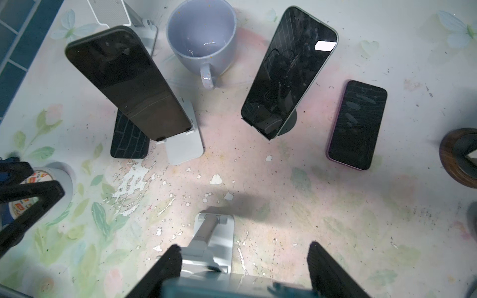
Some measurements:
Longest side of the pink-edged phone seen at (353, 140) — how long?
Roughly 146 millimeters.
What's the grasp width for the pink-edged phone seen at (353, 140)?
72 millimeters
